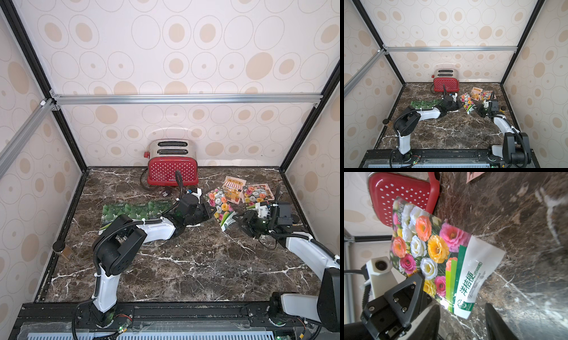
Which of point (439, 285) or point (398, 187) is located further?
point (398, 187)

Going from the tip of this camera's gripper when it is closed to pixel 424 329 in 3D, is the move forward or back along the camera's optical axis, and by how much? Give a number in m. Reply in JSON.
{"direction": "back", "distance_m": 0.031}

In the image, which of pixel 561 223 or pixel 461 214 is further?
pixel 461 214

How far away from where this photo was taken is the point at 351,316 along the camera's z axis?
626mm

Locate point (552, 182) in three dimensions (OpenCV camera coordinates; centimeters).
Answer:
(11.3, -8.0, 10.1)

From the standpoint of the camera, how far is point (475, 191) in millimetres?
199

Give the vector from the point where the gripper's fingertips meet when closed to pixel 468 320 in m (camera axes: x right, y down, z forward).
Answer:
(0.033, 0.139, 0.201)

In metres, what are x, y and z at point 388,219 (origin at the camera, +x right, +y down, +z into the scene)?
(-0.258, -0.132, 0.380)

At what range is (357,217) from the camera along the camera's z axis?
565 millimetres

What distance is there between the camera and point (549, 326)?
0.122m

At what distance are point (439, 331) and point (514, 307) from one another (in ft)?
1.912

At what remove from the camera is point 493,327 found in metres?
0.069

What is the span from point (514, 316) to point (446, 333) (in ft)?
1.485

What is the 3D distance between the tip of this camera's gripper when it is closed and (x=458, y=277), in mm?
33

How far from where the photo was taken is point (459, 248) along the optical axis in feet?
0.347

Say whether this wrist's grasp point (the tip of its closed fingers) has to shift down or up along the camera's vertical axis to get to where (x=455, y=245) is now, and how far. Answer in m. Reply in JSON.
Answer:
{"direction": "up", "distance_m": 0.061}

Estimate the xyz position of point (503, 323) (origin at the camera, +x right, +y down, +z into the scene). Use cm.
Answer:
(3.4, 4.5, 6.6)

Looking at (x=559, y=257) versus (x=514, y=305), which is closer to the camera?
(x=559, y=257)

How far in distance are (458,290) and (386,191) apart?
1.071ft

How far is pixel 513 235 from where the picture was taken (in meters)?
0.146

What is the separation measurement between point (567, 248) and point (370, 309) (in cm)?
28.2

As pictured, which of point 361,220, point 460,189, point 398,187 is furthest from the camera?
point 361,220

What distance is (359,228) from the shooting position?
646 mm

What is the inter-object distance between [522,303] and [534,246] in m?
0.088

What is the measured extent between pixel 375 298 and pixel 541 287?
0.858 ft

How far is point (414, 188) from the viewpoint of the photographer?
286mm

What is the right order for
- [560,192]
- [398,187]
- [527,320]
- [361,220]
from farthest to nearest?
1. [361,220]
2. [398,187]
3. [527,320]
4. [560,192]
